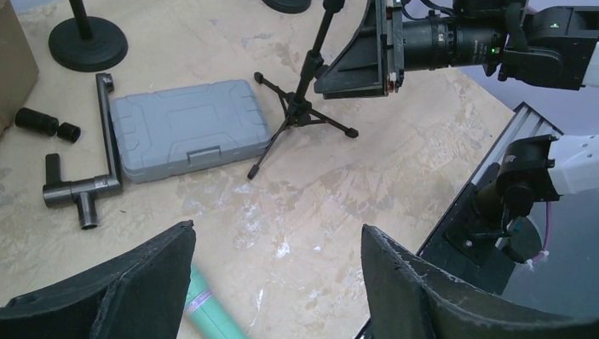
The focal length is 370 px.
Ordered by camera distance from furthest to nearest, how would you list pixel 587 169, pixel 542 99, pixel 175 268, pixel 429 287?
pixel 542 99
pixel 587 169
pixel 175 268
pixel 429 287

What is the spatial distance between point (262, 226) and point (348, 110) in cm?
26.4

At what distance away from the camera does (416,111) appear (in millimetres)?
675

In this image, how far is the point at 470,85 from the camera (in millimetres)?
753

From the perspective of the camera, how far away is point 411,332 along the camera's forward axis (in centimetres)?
8.6

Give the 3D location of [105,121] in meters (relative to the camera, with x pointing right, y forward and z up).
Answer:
(-0.260, 0.486, 0.064)

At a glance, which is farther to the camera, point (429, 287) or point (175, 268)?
point (175, 268)

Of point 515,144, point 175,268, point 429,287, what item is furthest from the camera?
point 515,144

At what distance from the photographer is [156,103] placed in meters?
0.492

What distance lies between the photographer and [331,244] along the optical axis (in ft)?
1.659

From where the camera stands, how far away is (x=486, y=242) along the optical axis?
1.811ft

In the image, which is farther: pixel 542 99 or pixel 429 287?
pixel 542 99

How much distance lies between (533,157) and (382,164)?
0.210 meters

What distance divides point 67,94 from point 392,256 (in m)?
0.565

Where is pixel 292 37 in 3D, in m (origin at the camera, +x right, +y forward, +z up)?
(-0.013, 0.694, 0.249)

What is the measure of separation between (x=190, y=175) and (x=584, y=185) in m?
0.501

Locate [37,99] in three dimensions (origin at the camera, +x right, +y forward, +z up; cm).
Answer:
(-36.8, 50.6, 9.8)

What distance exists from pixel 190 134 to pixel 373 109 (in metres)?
0.330

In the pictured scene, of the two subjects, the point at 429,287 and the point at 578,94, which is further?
the point at 578,94

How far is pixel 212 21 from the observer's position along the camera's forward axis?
664 mm

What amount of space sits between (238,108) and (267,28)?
0.248 meters

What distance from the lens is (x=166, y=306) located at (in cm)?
11.2

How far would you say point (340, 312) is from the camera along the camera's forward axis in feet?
1.517
